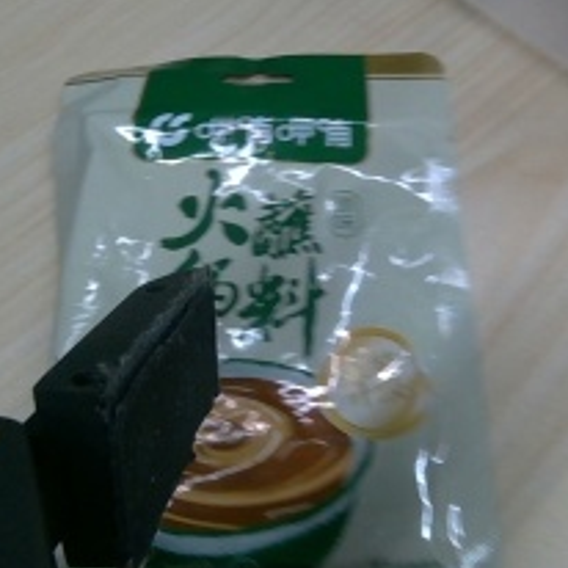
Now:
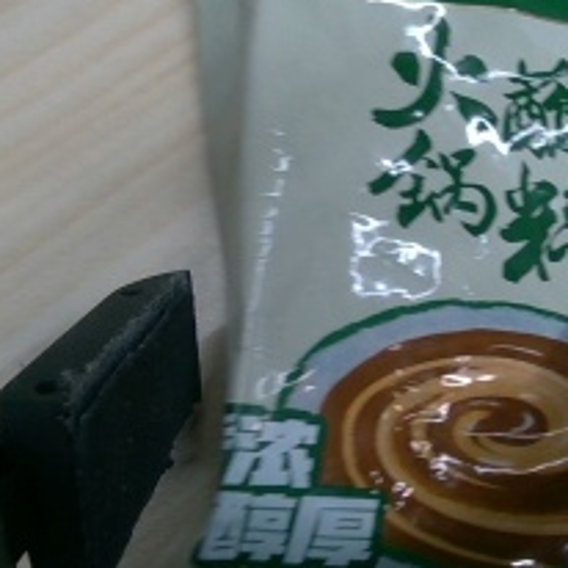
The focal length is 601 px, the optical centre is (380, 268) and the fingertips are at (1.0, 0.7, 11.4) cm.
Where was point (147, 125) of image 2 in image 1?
[22, 260]
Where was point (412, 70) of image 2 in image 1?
[193, 208]
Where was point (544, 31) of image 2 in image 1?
[288, 171]
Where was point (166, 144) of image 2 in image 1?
[34, 272]
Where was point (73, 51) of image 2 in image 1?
out of view
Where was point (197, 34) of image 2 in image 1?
[58, 196]
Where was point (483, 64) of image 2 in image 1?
[243, 199]
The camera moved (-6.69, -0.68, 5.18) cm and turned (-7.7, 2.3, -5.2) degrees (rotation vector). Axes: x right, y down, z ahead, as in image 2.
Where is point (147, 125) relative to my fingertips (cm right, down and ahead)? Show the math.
In image 1: (22, 260)
Lens distortion: small
Without the rotation = (22, 260) rotated by (7.7, -2.3, 5.2) degrees = (-11, 142)
Shift in x = -11 - 147 = -158 px
Pixels from centre = -11 - 380 = -391 px
Depth = (focal length * move right - pixels from centre * move ahead) / shift = (601 * (-6.69) - (-391) * 5.18) / (-158) = (-4020.69 - (-2025.38)) / (-158) = -1995.31 / (-158) = 12.6 cm
Right of the camera = (x - centre x) * depth / focal length = (147 - 380) * 12.6 / 601 = -4.9 cm
Down from the camera = (y - centre y) * depth / focal length = (125 - 268) * 12.6 / 601 = -3.0 cm
From the fingertips = (right, down, depth) - fingertips = (-4.9, -3.0, 12.6) - (1.0, 0.7, 11.4) = (-5.9, -3.7, 1.2) cm
Between the fingers? no
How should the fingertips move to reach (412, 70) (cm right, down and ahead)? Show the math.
In image 1: (193, 208)
Lens distortion: small
Without the rotation = (193, 208) rotated by (7.7, -2.3, 5.2) degrees = (171, 105)
Shift in x = 171 - 412 = -241 px
Pixels from centre = 171 - 380 = -209 px
Depth = (focal length * move right - pixels from centre * move ahead) / shift = (601 * (-6.69) - (-209) * 5.18) / (-241) = (-4020.69 - (-1082.62)) / (-241) = -2938.07 / (-241) = 12.2 cm
Right of the camera = (x - centre x) * depth / focal length = (412 - 380) * 12.2 / 601 = 0.6 cm
Down from the camera = (y - centre y) * depth / focal length = (70 - 268) * 12.2 / 601 = -4.0 cm
From the fingertips = (right, down, depth) - fingertips = (0.6, -4.0, 12.2) - (1.0, 0.7, 11.4) = (-0.4, -4.7, 0.8) cm
Between the fingers? no
